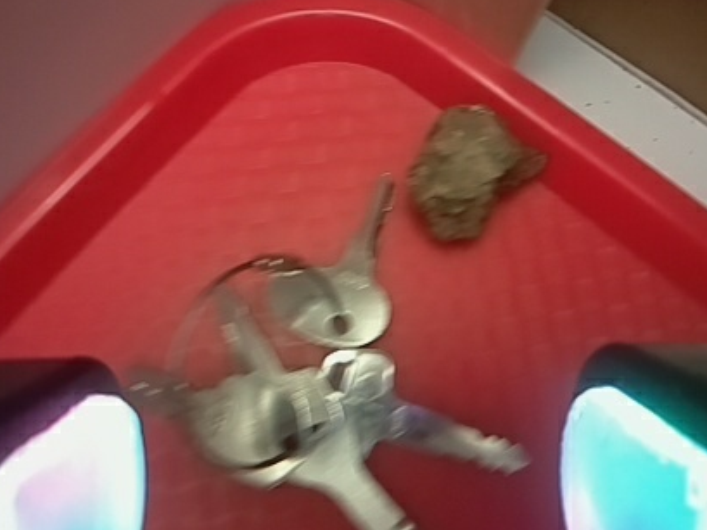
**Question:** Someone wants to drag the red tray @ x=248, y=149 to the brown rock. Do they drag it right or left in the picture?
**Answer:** right

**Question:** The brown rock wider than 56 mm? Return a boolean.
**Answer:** false

